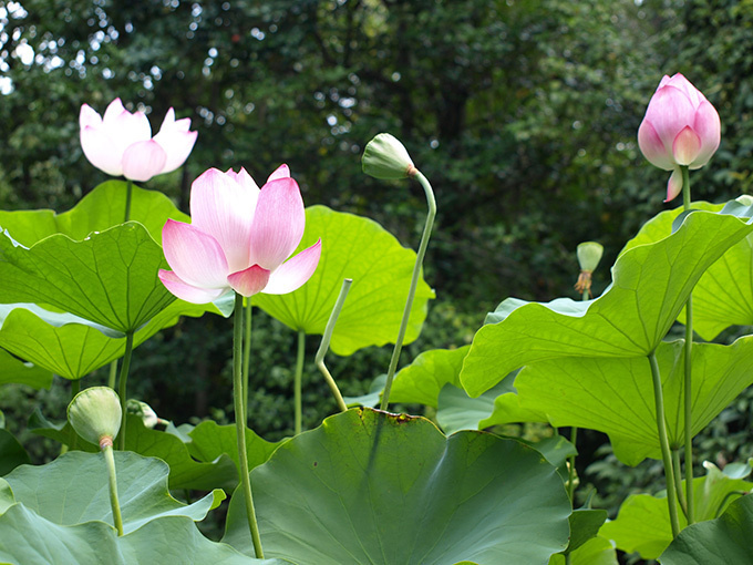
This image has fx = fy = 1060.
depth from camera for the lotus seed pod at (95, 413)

1.16 m, roughly.

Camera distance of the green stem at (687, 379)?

Close to 1.38 m.

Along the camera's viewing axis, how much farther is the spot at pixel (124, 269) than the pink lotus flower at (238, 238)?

0.24 m more distance.

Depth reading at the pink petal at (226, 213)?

That's 1.12 m.

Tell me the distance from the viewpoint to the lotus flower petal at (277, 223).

The camera is 1.12 m from the lotus flower petal at (277, 223).

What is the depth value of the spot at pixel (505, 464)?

Somewhere near 1.32 m.

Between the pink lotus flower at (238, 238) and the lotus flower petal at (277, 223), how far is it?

~0.05 m

